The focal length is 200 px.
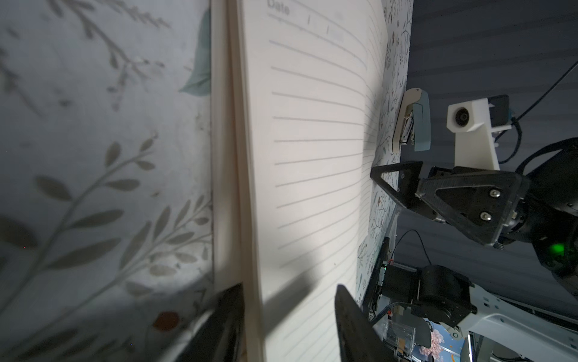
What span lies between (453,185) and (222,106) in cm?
21.5

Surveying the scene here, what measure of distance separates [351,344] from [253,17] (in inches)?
4.48

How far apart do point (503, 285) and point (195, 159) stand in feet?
2.922

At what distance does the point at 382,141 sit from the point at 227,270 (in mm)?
324

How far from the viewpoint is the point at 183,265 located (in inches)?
2.81

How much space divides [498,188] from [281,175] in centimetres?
21.2

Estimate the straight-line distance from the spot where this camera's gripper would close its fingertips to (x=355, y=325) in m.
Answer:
0.035

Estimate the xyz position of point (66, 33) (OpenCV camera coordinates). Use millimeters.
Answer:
(-48, -30, 43)

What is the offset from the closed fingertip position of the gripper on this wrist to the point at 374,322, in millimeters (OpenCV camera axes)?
(156, 191, 273)

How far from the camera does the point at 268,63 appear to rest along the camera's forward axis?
0.077m

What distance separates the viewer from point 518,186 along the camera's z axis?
0.175m

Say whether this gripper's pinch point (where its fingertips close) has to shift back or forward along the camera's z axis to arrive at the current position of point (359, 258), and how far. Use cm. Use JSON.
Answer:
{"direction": "forward", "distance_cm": 20.8}

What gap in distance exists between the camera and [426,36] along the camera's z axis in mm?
494

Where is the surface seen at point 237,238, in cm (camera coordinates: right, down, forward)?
(-2.2, 2.4, 8.8)

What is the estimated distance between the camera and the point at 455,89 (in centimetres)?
49.7

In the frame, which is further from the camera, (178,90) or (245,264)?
(245,264)

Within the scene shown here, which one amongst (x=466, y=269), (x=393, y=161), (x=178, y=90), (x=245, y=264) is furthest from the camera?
(x=466, y=269)

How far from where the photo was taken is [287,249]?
9.9 centimetres

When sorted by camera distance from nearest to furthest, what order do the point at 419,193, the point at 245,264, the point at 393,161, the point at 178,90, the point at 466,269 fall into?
1. the point at 178,90
2. the point at 245,264
3. the point at 419,193
4. the point at 393,161
5. the point at 466,269

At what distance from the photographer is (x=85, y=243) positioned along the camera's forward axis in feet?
0.163

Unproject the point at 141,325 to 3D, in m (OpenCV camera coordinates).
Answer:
(-0.046, 0.042, 0.062)

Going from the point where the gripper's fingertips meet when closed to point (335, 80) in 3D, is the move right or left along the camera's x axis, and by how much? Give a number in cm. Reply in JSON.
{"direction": "right", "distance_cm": 2.4}

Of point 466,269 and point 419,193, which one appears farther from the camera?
point 466,269

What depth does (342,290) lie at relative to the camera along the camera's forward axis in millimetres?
88

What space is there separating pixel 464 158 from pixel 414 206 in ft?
0.269

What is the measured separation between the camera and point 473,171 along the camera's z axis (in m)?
0.232

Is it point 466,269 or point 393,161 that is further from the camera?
point 466,269
